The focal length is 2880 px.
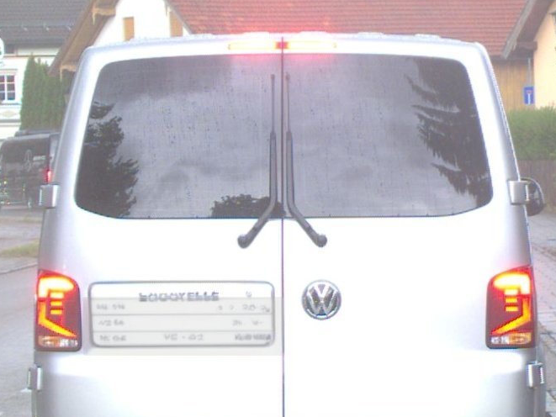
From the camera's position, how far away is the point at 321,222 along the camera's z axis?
9866 millimetres

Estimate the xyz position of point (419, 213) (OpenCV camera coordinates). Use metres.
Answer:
(0.49, 0.02, 9.87)

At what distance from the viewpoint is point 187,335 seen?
992 centimetres

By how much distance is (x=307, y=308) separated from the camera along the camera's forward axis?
9.86m

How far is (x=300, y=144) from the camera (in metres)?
9.87

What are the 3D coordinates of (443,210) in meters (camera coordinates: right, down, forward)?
(0.57, 0.01, 9.88)

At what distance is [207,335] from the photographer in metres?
9.91

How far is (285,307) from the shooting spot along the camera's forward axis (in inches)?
383

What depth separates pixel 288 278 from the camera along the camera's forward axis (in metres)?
9.92

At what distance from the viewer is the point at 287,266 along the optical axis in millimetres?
9847

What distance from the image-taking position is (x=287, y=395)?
32.3 feet

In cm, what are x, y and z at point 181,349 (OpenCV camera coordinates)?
(-33, 48, 989)
